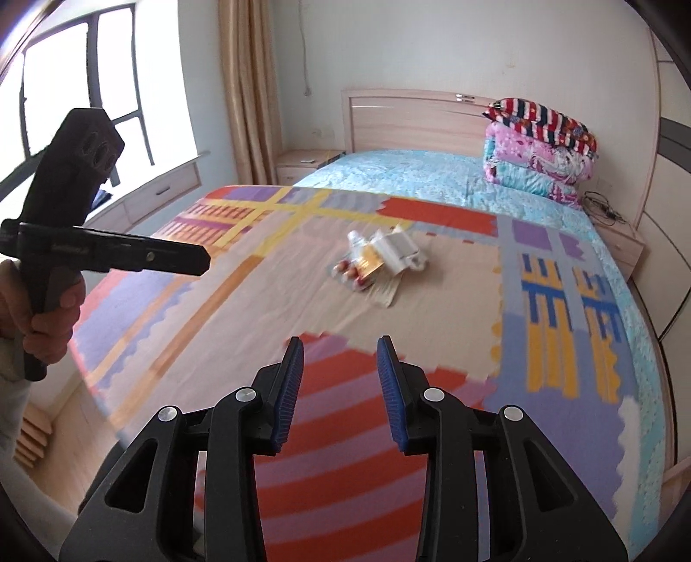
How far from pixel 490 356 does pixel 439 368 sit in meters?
0.049

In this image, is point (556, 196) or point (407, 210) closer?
point (407, 210)

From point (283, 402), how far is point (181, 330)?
0.235 meters

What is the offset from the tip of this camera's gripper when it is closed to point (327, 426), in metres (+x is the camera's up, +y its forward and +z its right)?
(-0.066, 0.042, -0.014)

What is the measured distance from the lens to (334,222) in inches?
14.77

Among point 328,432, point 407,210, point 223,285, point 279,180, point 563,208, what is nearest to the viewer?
point 328,432

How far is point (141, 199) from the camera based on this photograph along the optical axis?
3.754 feet

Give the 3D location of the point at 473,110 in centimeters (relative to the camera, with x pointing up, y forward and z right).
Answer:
(111.7, 130.2, 83.7)

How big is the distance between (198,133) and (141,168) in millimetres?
749

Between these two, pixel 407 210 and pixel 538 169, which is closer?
pixel 407 210

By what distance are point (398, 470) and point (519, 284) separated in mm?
228

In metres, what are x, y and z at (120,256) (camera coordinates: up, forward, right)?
(0.014, 0.104, -0.120)

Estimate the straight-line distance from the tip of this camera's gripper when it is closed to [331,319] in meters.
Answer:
0.117

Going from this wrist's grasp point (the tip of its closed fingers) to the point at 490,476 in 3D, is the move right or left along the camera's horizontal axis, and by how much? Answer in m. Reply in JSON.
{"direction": "right", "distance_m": 0.040}

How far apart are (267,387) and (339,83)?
7.013 feet

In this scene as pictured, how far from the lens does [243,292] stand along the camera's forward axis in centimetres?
28.4

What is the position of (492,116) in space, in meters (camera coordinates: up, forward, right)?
(0.848, 1.000, 0.756)

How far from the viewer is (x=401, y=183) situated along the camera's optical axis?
117.2 cm

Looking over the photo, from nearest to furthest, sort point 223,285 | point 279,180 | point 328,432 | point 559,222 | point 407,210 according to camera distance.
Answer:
point 328,432
point 223,285
point 407,210
point 559,222
point 279,180

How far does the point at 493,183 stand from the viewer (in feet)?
3.839

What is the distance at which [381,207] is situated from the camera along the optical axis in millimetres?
397

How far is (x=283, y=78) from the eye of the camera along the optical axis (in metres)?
1.694

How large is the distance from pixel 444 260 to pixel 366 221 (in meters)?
0.129

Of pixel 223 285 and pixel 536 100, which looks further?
pixel 536 100

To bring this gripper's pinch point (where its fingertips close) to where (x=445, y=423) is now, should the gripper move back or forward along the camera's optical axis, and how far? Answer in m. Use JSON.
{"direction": "back", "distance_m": 0.066}

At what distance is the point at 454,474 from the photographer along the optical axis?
46 mm

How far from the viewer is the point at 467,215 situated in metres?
0.362
